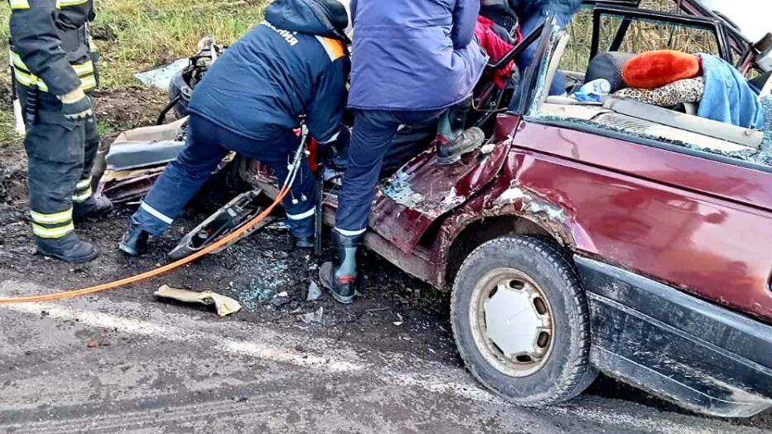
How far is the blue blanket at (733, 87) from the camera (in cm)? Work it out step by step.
Opposite edges: (700, 53), (760, 128)
Actual span ≈ 38.7 cm
Span in pixels = √((760 - 700)² + (128 - 53)²) = 96 px
Focal length ≈ 700 px
Depth = focal length · actual span / span in pixels = 700 · 38.7 / 96 = 282.2 cm
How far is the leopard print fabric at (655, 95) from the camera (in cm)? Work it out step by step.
Opposite edges: (613, 93), (703, 80)
Actual span ≈ 37.1 cm
Span in pixels = √((703 - 613)² + (93 - 80)²) = 91 px
Depth = focal length · actual span / span in pixels = 700 · 37.1 / 91 = 285.4 cm
